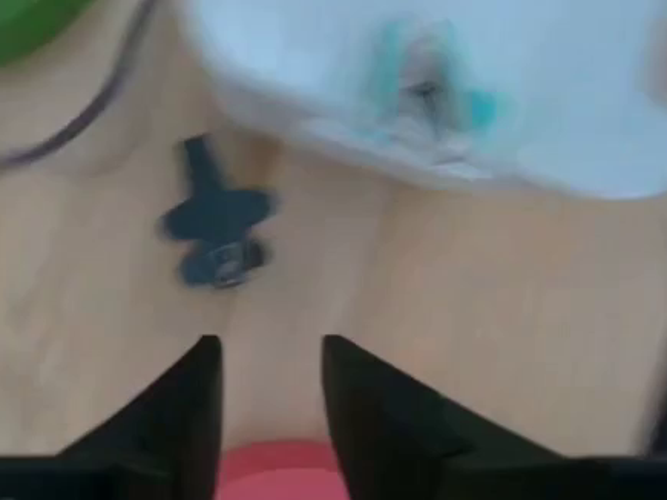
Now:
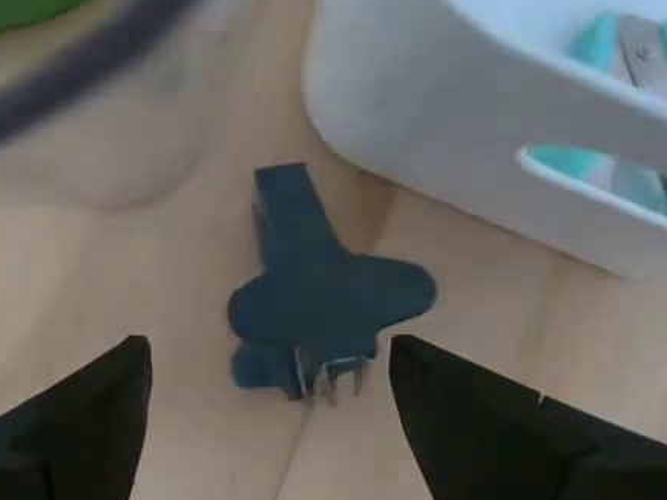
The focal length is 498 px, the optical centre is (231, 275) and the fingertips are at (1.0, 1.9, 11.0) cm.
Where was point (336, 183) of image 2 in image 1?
[235, 143]
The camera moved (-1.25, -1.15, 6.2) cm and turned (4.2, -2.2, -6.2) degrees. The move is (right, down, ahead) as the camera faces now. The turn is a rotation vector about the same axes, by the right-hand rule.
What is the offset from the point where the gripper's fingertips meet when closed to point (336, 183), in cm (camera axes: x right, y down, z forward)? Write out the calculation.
Match in image 1: (235, 143)
Lens distortion: small
With the camera's turn undone = (235, 143) rotated by (-4.2, 2.2, 6.2) degrees = (266, 183)
Shift in x = 266 - 336 = -70 px
Pixels from centre = 266 - 231 = 35 px
Depth = (focal length × move right - pixels from centre × move ahead) / shift = (498 × (-1.25) - 35 × 6.2) / (-70) = (-622.5 - 217) / (-70) = -839.5 / (-70) = 12.0 cm
Right of the camera = (x - centre x) × depth / focal length = (336 - 231) × 12.0 / 498 = 2.5 cm
Down from the camera = (y - centre y) × depth / focal length = (183 - 275) × 12.0 / 498 = -2.2 cm
From the fingertips = (right, down, depth) - fingertips = (2.5, -2.2, 12.0) - (1.0, 1.9, 11.0) = (1.5, -4.1, 1.0) cm
Between the fingers? no
